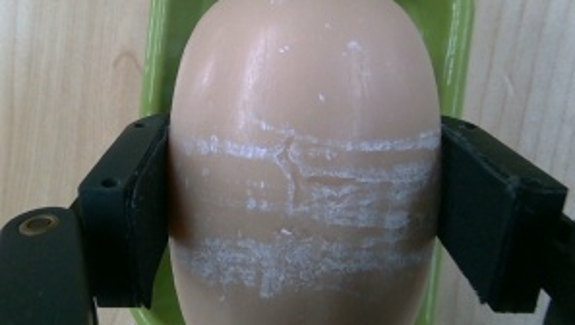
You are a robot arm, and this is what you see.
the soap bar at x=304, y=167 depth value ... 0.071 meters.
spatial distance the green dish at x=453, y=12 to the soap bar at x=304, y=167 ... 0.071 meters.
the green dish at x=453, y=12 depth from viewpoint ... 0.113 meters.
camera range to the surface at x=517, y=209 ... 0.069 meters.
